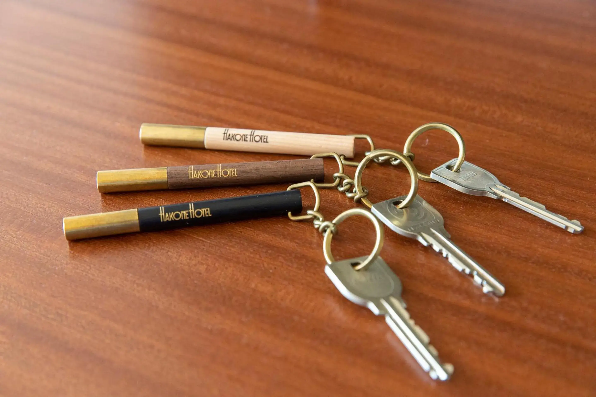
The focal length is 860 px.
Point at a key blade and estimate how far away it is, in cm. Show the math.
Pixel: (537, 209)
Endpoints: (490, 187), (582, 230)
Apparent size = sqrt((582 - 490)**2 + (230 - 187)**2) = 102 px
Physical size ~ 3.2 cm
Distance from the camera = focal length * physical size / apparent size = 860 * 3.2 / 102 = 27.0 cm
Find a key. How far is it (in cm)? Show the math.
Pixel: (496, 190)
Endpoints: (437, 166), (583, 228)
Apparent size = sqrt((583 - 437)**2 + (228 - 166)**2) = 159 px
Physical size ~ 5.1 cm
Distance from the camera = focal length * physical size / apparent size = 860 * 5.1 / 159 = 27.6 cm
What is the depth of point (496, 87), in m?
0.332
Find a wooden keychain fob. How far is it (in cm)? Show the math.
Pixel: (211, 174)
Endpoints: (97, 181), (322, 169)
Apparent size = sqrt((322 - 97)**2 + (181 - 169)**2) = 225 px
Physical size ~ 7.3 cm
Distance from the camera = focal length * physical size / apparent size = 860 * 7.3 / 225 = 27.9 cm
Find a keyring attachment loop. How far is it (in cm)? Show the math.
Pixel: (393, 155)
Endpoints: (355, 173), (417, 178)
Apparent size = sqrt((417 - 355)**2 + (178 - 173)**2) = 62 px
Physical size ~ 1.9 cm
Distance from the camera = focal length * physical size / apparent size = 860 * 1.9 / 62 = 26.4 cm
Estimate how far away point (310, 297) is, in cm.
24.5
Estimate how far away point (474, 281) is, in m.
0.248
